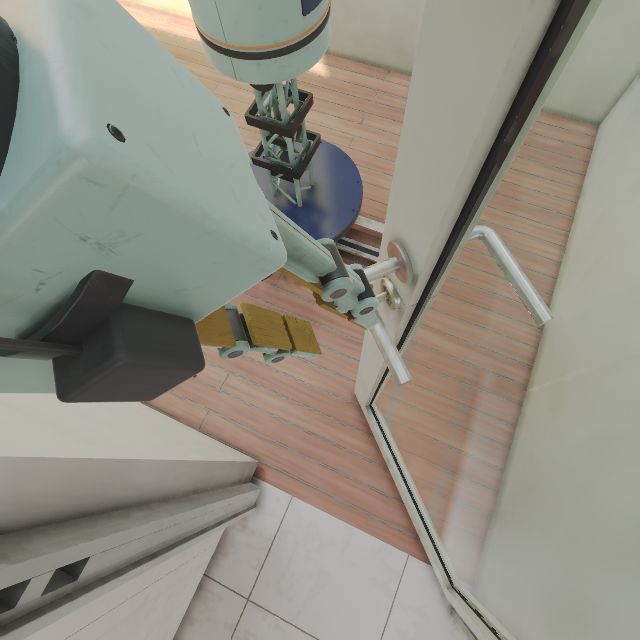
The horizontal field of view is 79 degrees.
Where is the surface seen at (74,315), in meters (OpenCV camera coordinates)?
(-0.068, -0.001, 0.107)

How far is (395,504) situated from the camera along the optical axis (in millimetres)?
1251

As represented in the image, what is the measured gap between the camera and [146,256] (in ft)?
0.346

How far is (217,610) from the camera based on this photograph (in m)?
1.177

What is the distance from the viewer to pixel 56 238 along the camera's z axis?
0.291 feet

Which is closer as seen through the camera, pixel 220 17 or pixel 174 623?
pixel 220 17

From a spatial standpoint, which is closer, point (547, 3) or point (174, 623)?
point (547, 3)

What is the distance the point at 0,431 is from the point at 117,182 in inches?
16.64

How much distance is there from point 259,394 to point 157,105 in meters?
1.343

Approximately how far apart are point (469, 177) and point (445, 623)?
1349mm

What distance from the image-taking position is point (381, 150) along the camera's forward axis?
174.9 centimetres

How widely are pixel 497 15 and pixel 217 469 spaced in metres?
0.928

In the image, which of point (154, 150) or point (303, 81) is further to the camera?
point (303, 81)

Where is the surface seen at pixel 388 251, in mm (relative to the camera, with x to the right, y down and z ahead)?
(73, -73, 415)

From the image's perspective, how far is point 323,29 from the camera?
2.658ft

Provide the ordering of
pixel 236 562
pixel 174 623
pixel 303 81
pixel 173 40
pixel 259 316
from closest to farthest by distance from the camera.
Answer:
pixel 259 316, pixel 174 623, pixel 236 562, pixel 303 81, pixel 173 40

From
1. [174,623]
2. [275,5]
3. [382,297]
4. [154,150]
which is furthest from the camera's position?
[174,623]

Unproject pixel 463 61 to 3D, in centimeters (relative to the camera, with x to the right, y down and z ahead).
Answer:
(7.5, -13.5, 20.3)

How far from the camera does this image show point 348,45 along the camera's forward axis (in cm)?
189.5

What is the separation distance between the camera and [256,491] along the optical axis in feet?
4.021

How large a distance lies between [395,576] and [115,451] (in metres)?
1.033

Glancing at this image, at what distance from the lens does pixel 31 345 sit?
0.104 meters

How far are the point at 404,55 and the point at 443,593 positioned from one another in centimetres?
216.1
